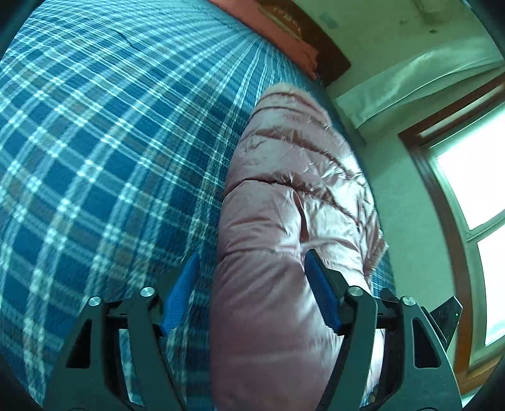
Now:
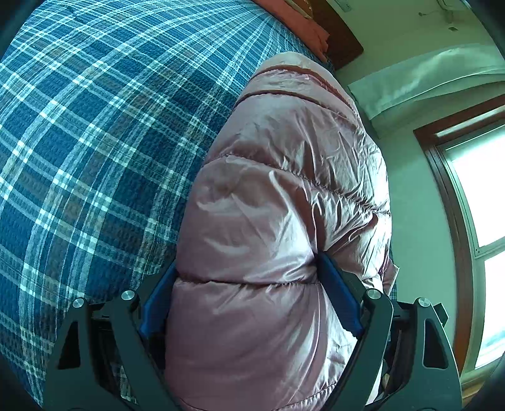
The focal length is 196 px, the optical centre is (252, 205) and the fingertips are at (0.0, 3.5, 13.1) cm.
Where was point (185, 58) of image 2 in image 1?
[212, 85]
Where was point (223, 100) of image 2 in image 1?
[238, 119]
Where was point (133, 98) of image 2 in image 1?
[179, 121]
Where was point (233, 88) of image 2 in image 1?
[243, 109]
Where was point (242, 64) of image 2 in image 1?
[248, 89]
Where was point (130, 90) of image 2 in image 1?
[176, 114]
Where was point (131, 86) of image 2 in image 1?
[177, 111]
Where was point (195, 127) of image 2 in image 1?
[220, 141]
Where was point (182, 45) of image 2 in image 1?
[207, 76]
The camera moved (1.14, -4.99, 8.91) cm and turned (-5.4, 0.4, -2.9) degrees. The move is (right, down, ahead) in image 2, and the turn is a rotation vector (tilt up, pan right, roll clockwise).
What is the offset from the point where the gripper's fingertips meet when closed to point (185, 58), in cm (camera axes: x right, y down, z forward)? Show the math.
Match in image 1: (212, 85)
Lens distortion: too large to triangulate
Estimated depth ≈ 15.4 cm
Right of the camera ≈ -7.2 cm
Down from the camera ≈ -15.5 cm
From the fingertips = (right, down, depth) − fingertips = (-7.2, -15.5, 15.4) − (0.0, 3.5, 13.1) = (-7.2, -19.0, 2.3) cm
Between the fingers? no
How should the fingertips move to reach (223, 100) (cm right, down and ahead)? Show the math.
Match in image 1: (238, 119)
Lens distortion: large, but it has little effect on this depth
With the camera's turn undone = (238, 119) rotated by (5.4, -0.4, 2.9) degrees = (241, 95)
Disparity in x = 241 − 223 = 18 px
Pixels from centre = 241 − 252 = -11 px
Depth = (focal length × move right − pixels from centre × move ahead) ÷ disparity = (196 × 1.14 − (-11) × 8.91) ÷ 18 = (223.44 − (-98.01)) ÷ 18 = 321.45 ÷ 18 = 17.9 cm
Right of the camera ≈ -3.0 cm
Down from the camera ≈ -10.8 cm
From the fingertips = (right, down, depth) − fingertips = (-3.0, -10.8, 17.9) − (0.0, 3.5, 13.1) = (-3.0, -14.3, 4.8) cm
Between the fingers? no
